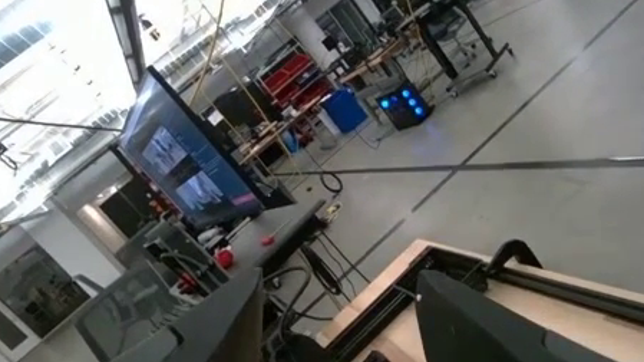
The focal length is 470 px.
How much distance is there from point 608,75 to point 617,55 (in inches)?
13.00

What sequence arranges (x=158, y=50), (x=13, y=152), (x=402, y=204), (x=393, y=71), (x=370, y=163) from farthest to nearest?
(x=393, y=71)
(x=370, y=163)
(x=158, y=50)
(x=13, y=152)
(x=402, y=204)

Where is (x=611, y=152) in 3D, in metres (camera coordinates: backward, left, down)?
(-2.753, -1.653, -0.156)

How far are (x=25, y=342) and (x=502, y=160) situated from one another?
15.155 feet

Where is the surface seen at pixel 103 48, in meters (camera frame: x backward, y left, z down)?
(-4.210, 1.991, -1.208)

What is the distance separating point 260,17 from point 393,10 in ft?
4.892

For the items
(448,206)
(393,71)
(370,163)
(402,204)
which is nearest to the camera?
(448,206)

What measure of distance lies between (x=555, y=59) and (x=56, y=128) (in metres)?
4.797

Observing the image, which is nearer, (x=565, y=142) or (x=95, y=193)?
(x=565, y=142)

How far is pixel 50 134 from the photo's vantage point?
4.394 meters

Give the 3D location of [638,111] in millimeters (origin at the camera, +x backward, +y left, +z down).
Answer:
(-2938, -1916, -417)

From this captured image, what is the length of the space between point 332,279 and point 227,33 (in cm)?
384.9

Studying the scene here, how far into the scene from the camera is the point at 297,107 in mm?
5632

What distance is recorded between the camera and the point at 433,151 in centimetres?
448.1

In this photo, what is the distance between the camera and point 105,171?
460.3 centimetres

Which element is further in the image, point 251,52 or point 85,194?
point 251,52

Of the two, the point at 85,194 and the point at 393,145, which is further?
the point at 393,145

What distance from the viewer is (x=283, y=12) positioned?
5425 millimetres

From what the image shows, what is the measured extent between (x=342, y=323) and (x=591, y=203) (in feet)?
6.718

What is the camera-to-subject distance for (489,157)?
3.684m

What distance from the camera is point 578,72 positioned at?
3960 mm

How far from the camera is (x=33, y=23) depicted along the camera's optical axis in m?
3.333

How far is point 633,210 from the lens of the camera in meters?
2.274
